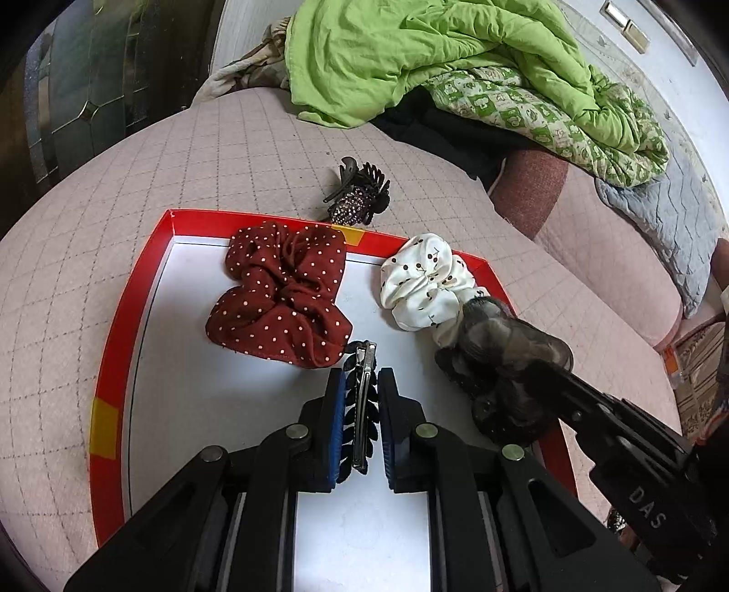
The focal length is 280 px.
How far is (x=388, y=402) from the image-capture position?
0.093 metres

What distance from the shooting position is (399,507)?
0.370 ft

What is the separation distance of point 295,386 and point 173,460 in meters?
0.074

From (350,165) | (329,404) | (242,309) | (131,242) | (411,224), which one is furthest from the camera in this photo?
(411,224)

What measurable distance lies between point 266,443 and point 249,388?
60mm

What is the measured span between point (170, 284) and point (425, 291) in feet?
0.528

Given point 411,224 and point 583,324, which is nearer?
point 411,224

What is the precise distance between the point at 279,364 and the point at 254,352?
0.020m

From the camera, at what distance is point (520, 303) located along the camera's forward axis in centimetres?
28.0

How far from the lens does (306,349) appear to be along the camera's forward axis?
0.124 m

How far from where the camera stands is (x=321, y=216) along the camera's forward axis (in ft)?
0.778

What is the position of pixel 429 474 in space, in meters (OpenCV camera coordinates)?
(0.018, 0.047, 0.065)

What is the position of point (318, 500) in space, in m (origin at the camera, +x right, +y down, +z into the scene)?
(-0.020, 0.090, 0.104)

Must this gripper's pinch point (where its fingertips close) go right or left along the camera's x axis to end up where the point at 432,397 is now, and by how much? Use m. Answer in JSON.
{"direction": "right", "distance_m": 0.042}

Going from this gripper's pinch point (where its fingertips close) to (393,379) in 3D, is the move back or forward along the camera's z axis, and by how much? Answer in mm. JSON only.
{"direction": "back", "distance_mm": 22}

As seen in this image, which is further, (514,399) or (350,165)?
(350,165)

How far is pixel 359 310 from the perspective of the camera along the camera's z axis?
180 millimetres

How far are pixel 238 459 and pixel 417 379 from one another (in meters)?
0.118

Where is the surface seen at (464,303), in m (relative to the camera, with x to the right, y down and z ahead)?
(0.065, -0.001, 0.171)

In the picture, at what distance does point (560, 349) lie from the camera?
115 mm

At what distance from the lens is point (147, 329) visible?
0.395 feet

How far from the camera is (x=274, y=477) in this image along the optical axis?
5.9cm

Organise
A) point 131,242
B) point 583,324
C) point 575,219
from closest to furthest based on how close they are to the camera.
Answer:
point 131,242, point 583,324, point 575,219

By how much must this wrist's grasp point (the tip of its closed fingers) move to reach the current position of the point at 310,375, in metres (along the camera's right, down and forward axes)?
(-0.027, 0.002, 0.010)

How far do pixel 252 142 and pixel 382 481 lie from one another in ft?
1.149

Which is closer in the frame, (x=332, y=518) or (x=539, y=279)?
(x=332, y=518)

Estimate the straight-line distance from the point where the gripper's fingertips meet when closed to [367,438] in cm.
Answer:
3.4
